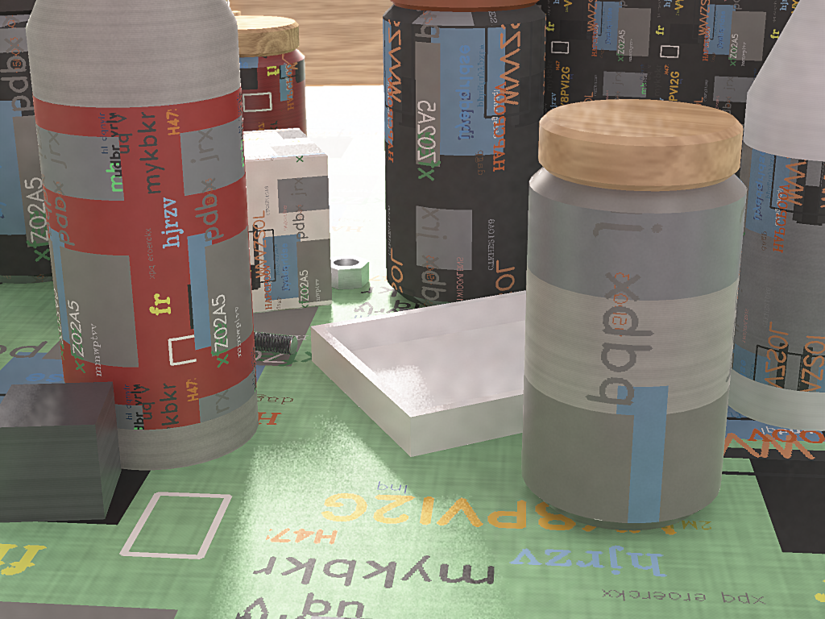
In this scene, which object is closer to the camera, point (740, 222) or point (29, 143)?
point (740, 222)

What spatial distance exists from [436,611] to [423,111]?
252 mm

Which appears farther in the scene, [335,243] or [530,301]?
[335,243]

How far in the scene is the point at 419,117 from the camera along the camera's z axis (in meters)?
0.535

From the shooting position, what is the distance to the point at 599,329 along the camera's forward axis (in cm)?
35.7

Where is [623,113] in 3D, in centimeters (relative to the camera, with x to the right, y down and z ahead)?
(6.2, -5.8, 37.0)

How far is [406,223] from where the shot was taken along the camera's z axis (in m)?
0.556

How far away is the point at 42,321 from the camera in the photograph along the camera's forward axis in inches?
21.87

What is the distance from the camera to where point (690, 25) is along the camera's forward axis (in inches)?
22.19

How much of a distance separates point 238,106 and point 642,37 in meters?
0.236

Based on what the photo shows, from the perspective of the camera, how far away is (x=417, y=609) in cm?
34.4

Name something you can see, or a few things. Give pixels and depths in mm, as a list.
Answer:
- block (58, 451): 383 mm
- nut (349, 272): 590 mm

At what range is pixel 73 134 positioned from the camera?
0.386 m

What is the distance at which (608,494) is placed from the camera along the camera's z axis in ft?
1.225

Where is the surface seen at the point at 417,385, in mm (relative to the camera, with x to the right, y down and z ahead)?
(2, 29, 479)

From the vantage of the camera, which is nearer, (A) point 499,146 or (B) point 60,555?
(B) point 60,555

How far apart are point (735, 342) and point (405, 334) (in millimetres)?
136

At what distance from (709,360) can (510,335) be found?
169 mm
